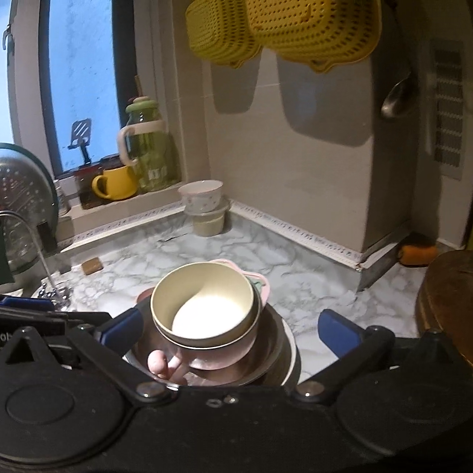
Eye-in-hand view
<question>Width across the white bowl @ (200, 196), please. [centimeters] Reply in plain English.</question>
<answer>The white bowl @ (200, 196) is approximately 9.7 centimeters in width.</answer>
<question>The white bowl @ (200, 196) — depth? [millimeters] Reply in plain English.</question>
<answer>Seen from the camera, the white bowl @ (200, 196) lies at a depth of 626 millimeters.</answer>
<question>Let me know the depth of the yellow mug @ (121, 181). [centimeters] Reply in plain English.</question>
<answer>The yellow mug @ (121, 181) sits 62.4 centimeters from the camera.</answer>
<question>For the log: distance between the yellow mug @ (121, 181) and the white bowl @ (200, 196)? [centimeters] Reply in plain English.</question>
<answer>The yellow mug @ (121, 181) and the white bowl @ (200, 196) are 20.7 centimeters apart.</answer>
